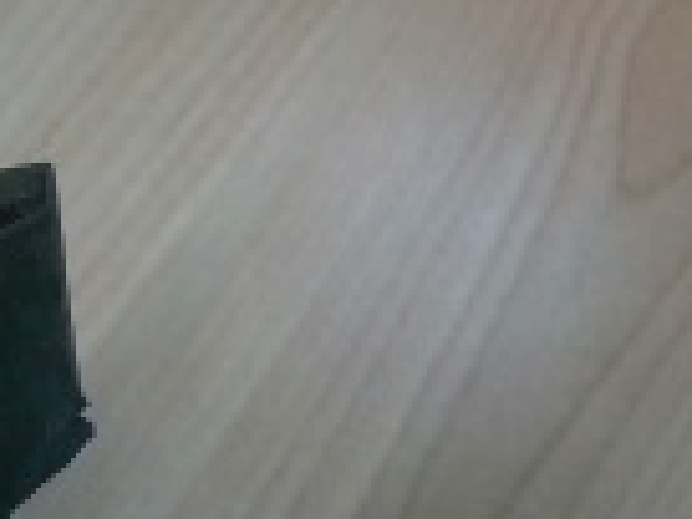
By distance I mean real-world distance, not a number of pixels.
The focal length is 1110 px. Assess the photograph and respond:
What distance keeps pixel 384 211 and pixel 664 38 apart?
0.046 meters

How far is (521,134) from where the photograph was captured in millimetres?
146

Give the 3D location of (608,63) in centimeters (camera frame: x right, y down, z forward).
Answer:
(3.6, -2.7, 14.9)

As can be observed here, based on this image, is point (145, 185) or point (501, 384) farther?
point (145, 185)

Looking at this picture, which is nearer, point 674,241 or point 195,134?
point 674,241

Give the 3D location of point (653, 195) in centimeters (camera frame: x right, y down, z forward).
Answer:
(3.9, -0.8, 13.7)

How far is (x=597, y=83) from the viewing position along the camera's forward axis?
147 mm

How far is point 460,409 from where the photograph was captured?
5.08 inches

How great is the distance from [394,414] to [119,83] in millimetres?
69

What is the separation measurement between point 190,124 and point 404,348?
0.049m

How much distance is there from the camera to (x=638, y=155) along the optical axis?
0.140 metres

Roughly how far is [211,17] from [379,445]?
0.075 metres

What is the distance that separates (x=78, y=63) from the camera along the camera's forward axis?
0.171 metres

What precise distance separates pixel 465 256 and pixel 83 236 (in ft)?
0.172

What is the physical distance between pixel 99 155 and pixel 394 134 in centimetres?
4.3

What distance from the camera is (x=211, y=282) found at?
0.146m

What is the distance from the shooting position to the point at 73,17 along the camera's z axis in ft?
0.579

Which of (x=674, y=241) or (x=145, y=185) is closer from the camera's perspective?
(x=674, y=241)

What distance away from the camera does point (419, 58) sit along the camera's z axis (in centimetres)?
15.7

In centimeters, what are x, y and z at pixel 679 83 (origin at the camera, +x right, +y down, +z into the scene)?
(4.5, -2.4, 14.4)

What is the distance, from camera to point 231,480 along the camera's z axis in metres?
0.132
